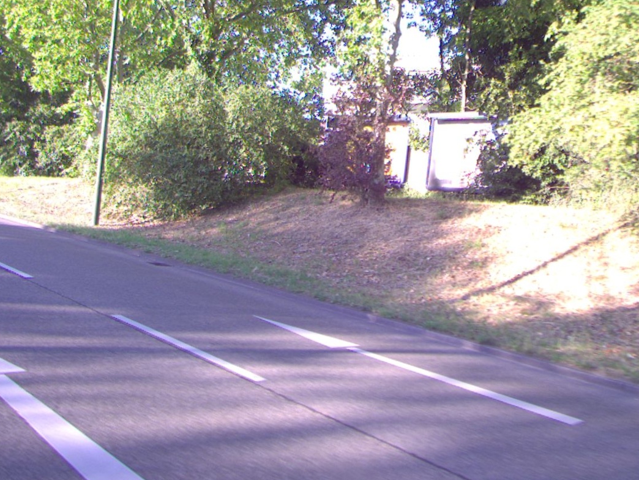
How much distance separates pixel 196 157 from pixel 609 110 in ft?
49.7

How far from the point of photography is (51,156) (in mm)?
45760

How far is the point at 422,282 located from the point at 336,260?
2.86 m

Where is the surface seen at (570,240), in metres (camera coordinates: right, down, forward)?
(5.52, 0.02, 12.70)

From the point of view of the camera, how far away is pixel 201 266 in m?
14.0

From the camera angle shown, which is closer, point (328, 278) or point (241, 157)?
point (328, 278)

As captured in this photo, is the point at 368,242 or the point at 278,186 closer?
the point at 368,242

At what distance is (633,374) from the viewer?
698 cm

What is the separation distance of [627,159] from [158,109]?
17.0 m

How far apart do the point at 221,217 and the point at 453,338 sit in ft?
45.9

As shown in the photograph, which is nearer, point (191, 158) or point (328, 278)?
point (328, 278)

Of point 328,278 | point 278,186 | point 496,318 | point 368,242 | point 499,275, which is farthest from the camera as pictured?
point 278,186

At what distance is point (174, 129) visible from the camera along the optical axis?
2134 centimetres

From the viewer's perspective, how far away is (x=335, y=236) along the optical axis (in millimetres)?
16486

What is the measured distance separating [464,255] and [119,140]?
13.7 m

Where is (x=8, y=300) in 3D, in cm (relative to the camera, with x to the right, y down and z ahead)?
(-381, 71, 816)

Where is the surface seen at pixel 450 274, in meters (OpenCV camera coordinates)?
(2.79, 0.72, 12.63)

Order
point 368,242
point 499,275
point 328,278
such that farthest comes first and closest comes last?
1. point 368,242
2. point 328,278
3. point 499,275

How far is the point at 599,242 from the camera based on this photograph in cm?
1243

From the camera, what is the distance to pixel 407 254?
1425cm

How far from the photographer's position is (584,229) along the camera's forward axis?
43.8ft

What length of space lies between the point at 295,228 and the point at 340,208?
1.59 m

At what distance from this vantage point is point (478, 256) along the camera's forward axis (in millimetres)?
13312
